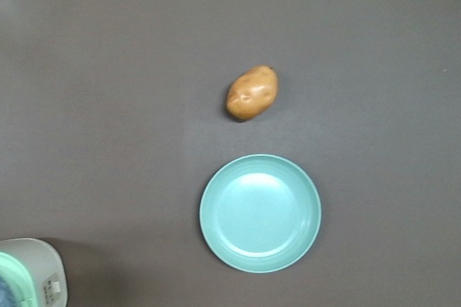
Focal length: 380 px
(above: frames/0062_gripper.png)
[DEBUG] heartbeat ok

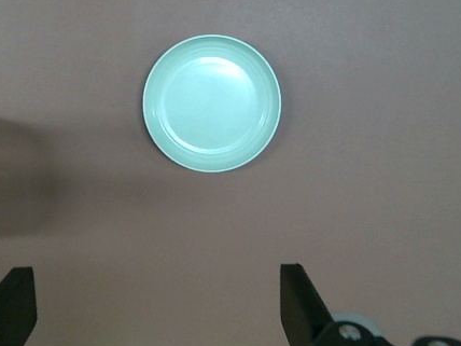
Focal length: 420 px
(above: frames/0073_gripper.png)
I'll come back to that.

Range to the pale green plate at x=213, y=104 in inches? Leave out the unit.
24.0
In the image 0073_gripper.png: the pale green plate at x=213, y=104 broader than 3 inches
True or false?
true
